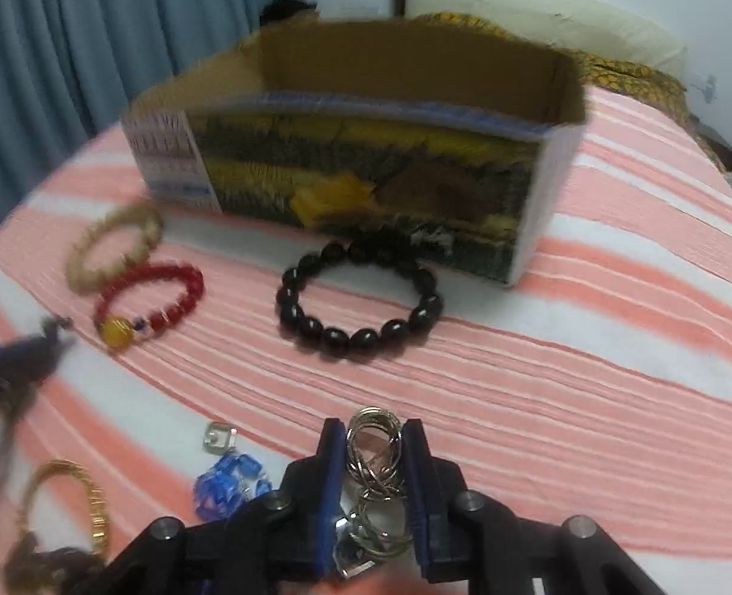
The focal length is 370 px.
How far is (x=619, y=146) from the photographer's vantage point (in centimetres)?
30.0

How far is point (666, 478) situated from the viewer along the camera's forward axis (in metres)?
0.10

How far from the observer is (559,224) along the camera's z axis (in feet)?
0.69

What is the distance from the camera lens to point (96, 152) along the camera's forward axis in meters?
0.38

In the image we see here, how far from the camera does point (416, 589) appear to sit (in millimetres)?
94

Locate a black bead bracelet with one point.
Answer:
[360, 300]

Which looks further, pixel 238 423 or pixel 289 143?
pixel 289 143

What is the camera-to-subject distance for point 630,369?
0.463 feet

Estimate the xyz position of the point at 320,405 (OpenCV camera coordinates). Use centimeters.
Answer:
(-1.8, 4.3, 14.3)

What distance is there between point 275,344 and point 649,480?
0.18m

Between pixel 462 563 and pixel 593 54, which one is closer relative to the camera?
pixel 462 563

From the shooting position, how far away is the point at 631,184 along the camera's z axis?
0.811 ft

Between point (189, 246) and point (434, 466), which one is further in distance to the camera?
point (189, 246)

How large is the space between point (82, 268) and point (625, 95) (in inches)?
81.18

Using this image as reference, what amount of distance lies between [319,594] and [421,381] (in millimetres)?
92

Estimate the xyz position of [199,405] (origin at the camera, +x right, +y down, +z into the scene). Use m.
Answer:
(-0.073, 0.046, 0.145)

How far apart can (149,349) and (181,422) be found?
0.163 feet

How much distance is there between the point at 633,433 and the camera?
0.12 metres
